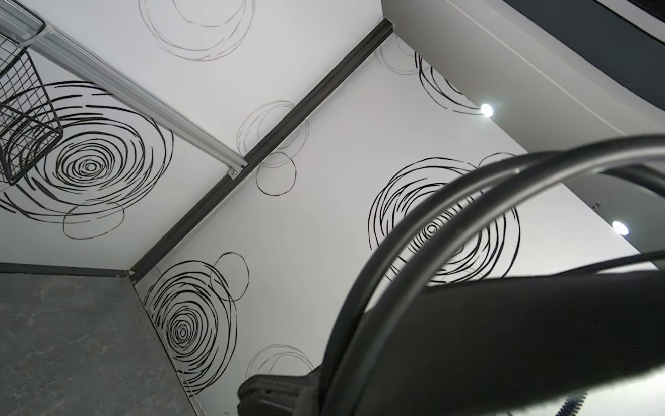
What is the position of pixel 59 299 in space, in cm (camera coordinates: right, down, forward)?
(-56.2, 17.6, 68.6)

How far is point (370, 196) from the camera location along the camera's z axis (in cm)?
82.3

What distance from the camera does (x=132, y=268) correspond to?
936mm

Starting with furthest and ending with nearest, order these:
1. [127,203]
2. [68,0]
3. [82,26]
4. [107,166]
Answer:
1. [127,203]
2. [107,166]
3. [82,26]
4. [68,0]

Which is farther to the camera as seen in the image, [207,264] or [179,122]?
[207,264]

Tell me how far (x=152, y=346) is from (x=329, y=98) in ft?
2.395

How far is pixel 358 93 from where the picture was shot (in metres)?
0.894

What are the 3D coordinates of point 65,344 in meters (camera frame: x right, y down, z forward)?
(-0.507, 0.242, 0.633)

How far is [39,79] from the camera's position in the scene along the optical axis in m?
0.496

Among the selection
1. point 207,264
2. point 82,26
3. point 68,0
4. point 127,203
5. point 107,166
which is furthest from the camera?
point 207,264

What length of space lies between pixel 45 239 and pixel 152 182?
22.9cm

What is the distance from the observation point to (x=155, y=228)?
2.923ft

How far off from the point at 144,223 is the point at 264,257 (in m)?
0.315

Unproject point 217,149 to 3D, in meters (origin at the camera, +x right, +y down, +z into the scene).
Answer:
(-0.277, -0.132, 0.809)

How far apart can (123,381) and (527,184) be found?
83.4 cm

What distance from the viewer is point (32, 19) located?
0.413 metres

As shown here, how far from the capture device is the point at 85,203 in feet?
2.305

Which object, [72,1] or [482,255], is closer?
[72,1]

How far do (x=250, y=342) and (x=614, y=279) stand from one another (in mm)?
852

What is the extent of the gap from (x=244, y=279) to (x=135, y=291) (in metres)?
0.291

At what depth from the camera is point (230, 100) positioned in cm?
74.8

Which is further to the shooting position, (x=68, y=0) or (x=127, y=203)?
(x=127, y=203)

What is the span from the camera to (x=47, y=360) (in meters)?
0.588
